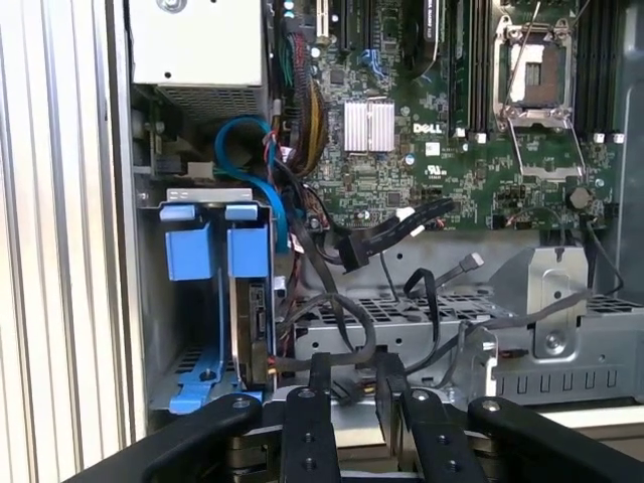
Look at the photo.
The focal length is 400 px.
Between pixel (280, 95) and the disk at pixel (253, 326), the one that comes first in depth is the disk at pixel (253, 326).
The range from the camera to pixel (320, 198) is 350 millimeters.
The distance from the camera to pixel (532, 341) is 299 millimeters.
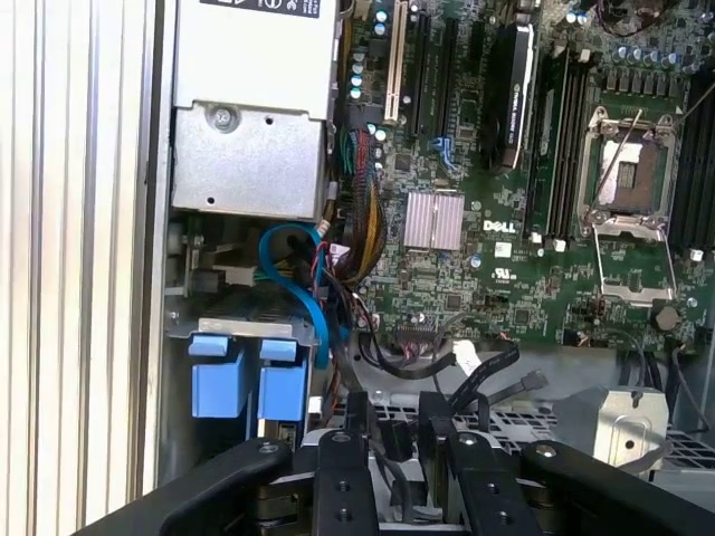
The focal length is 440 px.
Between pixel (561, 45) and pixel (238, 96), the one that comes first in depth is pixel (238, 96).
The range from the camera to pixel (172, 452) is 234 millimeters.
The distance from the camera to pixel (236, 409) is 211 millimeters.
